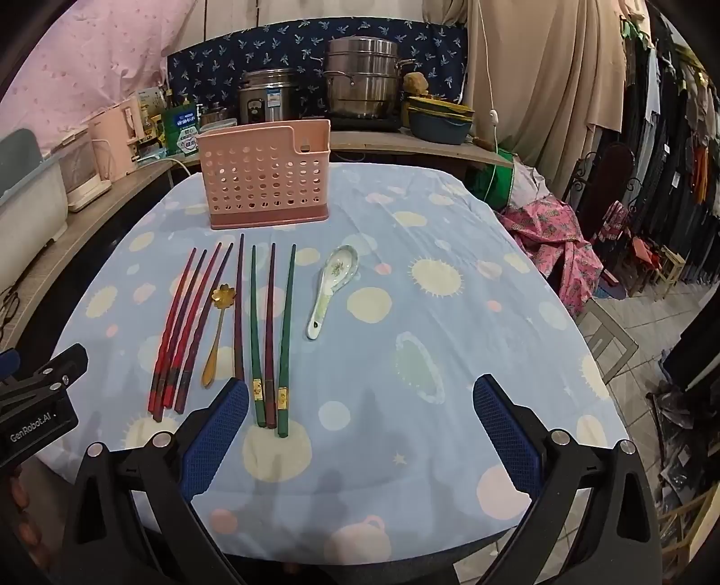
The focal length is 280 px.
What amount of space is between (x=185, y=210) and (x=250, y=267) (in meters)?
0.241

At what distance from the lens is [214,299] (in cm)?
26.8

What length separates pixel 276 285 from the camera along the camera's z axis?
0.294 meters

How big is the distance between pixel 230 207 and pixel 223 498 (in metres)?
0.362

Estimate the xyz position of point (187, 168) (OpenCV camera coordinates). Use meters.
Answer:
(-0.533, -0.408, 0.658)

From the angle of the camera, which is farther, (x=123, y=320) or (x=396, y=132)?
(x=396, y=132)

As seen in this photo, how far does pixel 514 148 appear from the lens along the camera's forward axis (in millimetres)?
1106

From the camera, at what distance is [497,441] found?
8.5cm

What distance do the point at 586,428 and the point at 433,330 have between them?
0.193 m

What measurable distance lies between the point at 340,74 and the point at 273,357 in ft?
3.054

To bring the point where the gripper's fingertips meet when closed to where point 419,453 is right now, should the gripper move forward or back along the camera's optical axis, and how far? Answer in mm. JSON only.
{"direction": "forward", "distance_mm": 50}

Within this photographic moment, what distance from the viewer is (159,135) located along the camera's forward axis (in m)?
0.756

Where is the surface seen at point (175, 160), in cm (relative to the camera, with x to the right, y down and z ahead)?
(-53.0, -40.3, 58.7)

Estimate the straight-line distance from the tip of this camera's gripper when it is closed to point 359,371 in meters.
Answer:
0.102

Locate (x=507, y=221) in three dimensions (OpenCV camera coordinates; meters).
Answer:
(0.523, -0.291, 0.878)

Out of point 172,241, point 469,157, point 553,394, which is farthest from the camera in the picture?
point 469,157

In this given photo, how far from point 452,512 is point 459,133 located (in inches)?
38.24

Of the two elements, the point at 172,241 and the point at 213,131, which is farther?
the point at 172,241

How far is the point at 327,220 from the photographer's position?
15.60 inches

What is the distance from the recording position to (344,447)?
181 mm

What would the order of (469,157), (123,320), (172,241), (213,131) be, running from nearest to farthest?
(123,320)
(213,131)
(172,241)
(469,157)

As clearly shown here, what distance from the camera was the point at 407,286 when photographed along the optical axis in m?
0.304

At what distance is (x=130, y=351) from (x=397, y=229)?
375 mm

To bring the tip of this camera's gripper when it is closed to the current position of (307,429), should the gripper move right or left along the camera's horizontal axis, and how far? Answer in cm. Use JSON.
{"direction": "left", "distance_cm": 4.1}

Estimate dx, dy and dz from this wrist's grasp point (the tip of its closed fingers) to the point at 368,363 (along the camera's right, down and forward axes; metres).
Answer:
(0.004, 0.015, 0.105)

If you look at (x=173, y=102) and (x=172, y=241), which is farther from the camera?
(x=173, y=102)

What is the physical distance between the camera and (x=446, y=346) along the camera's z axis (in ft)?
0.822
